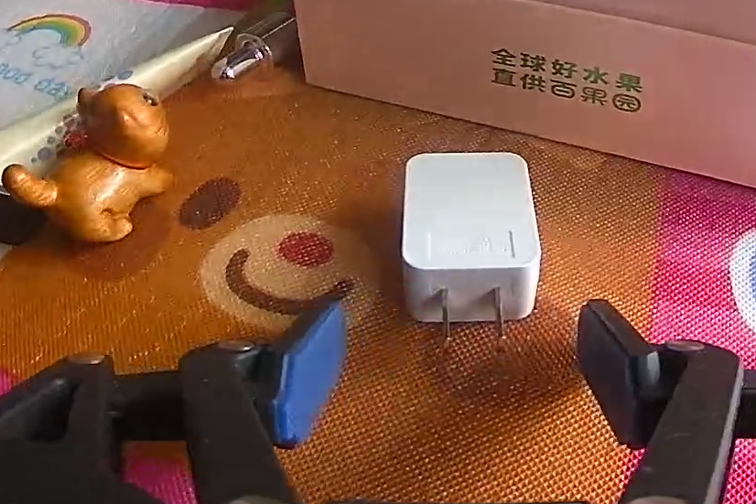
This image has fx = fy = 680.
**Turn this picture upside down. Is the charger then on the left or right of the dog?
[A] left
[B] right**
[A] left

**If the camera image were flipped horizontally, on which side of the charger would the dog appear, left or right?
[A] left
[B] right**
[B] right

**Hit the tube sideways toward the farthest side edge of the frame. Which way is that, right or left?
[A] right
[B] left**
[A] right

